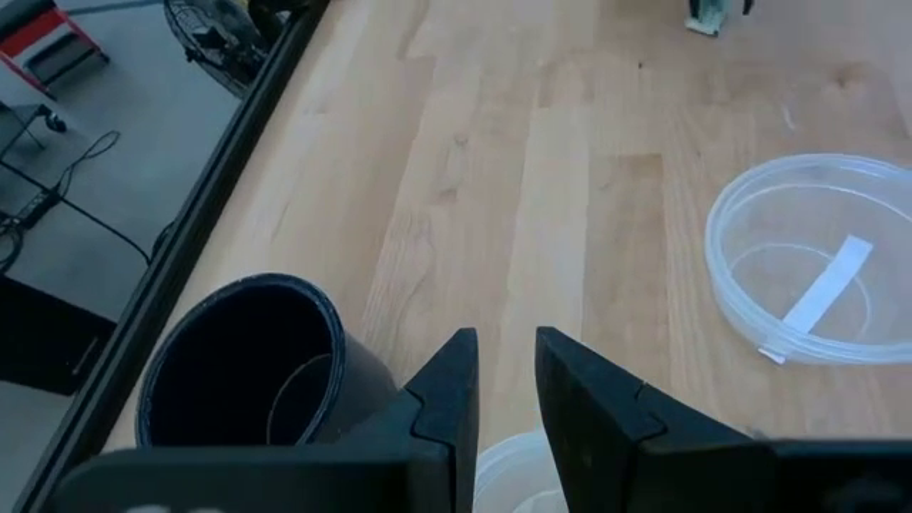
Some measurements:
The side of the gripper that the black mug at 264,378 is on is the left.
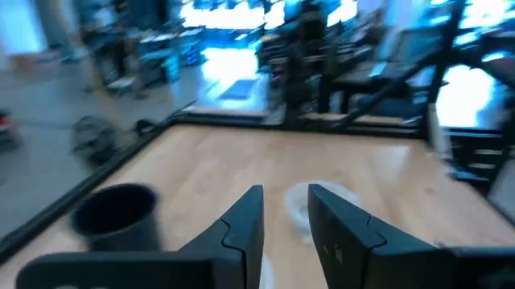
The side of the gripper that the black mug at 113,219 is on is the left.
